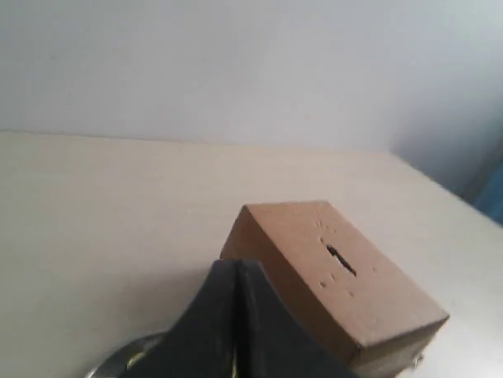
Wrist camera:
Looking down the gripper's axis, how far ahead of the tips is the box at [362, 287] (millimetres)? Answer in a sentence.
Looking down the gripper's axis, the fingertips are behind the box at [362, 287] by 226mm.

